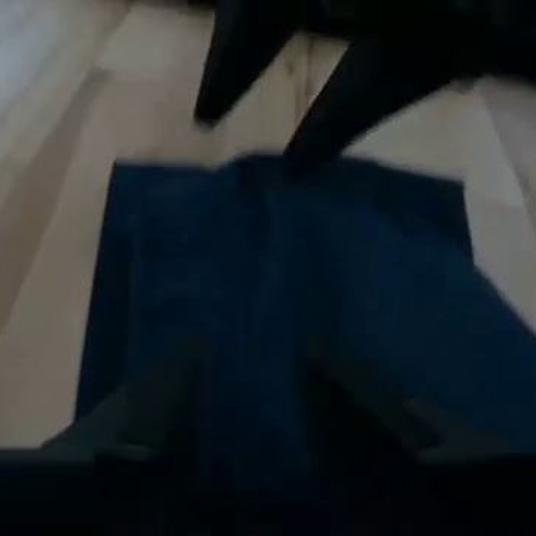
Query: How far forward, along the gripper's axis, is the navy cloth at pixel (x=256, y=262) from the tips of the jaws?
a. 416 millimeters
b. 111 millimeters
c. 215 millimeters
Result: b
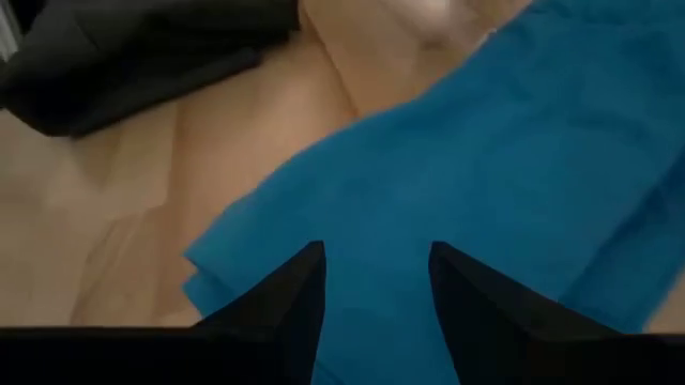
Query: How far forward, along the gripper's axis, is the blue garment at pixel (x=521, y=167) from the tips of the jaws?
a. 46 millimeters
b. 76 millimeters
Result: b
